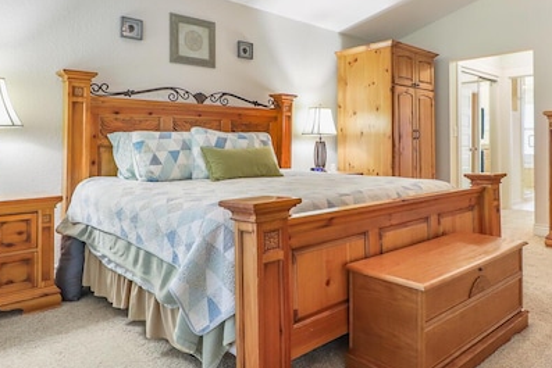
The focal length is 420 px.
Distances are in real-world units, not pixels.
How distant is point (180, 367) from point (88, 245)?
4.10 ft

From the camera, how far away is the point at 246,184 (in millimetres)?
2665

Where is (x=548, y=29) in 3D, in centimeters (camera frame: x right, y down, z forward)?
(284, -160, 392)

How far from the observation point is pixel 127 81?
352 centimetres

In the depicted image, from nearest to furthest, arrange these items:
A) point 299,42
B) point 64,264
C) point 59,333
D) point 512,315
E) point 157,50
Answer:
point 512,315 < point 59,333 < point 64,264 < point 157,50 < point 299,42

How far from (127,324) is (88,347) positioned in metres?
0.27

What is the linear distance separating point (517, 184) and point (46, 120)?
622cm

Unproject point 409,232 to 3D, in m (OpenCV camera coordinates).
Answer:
(0.70, 0.25, 2.16)

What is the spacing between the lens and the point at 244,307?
151 centimetres

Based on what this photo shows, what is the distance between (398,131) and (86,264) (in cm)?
309

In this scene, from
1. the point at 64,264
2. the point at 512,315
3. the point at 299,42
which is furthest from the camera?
the point at 299,42

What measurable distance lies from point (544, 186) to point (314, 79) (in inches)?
108

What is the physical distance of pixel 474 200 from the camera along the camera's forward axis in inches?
102

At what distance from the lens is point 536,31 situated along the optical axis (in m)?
4.01

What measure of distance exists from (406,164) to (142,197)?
311 cm

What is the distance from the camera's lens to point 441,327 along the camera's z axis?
5.42 ft

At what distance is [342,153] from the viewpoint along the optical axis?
4.91 meters

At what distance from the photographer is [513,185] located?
6.13 meters

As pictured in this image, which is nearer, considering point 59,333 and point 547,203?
point 59,333

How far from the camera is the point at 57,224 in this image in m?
3.27

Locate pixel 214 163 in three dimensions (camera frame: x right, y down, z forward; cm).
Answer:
(-40, -15, 299)

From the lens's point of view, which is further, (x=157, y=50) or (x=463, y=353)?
(x=157, y=50)

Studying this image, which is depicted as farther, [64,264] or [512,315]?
[64,264]
